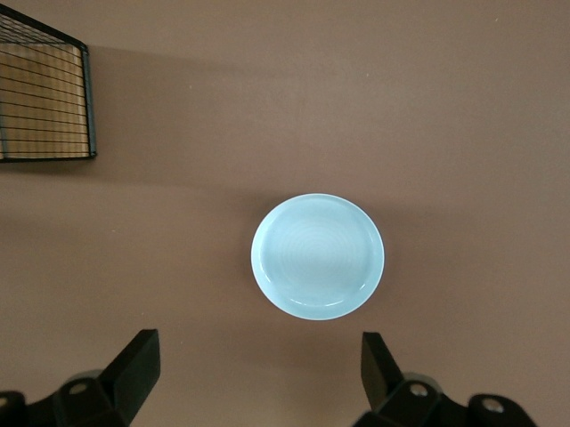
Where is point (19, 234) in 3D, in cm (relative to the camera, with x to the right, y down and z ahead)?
(-42.5, 3.1, 54.1)

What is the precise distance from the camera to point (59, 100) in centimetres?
47.0

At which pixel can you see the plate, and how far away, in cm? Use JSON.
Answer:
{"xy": [318, 257], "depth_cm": 49.6}

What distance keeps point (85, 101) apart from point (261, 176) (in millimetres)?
268

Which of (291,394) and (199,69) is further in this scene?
(291,394)

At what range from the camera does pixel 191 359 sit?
555mm

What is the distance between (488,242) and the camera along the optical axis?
0.469 metres

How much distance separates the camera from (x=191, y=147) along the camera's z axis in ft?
1.594

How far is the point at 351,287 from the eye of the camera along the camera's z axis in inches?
19.54

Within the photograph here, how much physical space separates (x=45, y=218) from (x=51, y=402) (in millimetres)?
525

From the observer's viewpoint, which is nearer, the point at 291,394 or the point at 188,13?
the point at 188,13

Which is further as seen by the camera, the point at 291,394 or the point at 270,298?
the point at 291,394

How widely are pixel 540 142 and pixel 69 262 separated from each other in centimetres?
69.9

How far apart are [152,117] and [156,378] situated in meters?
0.418

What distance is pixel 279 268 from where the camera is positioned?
503 mm

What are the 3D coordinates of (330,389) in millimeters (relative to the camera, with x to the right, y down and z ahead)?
(69, 275, 539)

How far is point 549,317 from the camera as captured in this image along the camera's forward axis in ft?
1.576

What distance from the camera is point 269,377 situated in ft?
1.792
